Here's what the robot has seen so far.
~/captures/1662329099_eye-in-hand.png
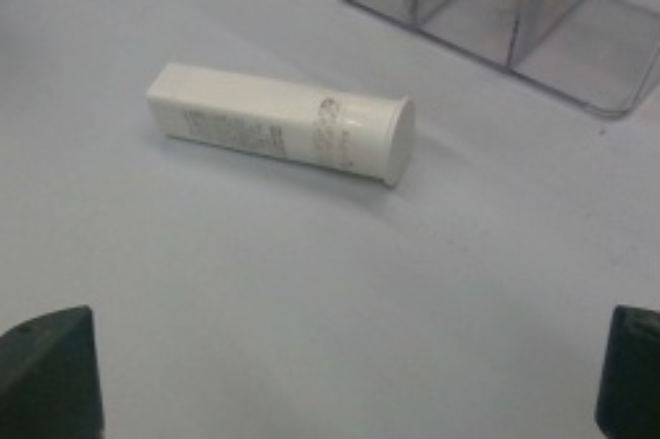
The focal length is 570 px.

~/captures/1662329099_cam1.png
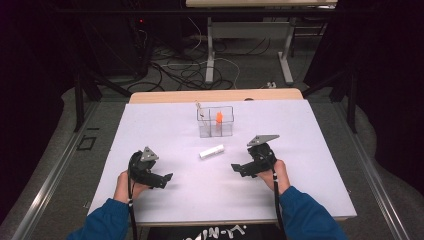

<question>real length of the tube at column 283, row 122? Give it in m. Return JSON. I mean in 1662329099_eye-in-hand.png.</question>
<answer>{"estimate_m": 0.091}</answer>
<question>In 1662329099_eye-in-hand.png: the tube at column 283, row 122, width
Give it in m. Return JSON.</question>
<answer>{"estimate_m": 0.025}</answer>
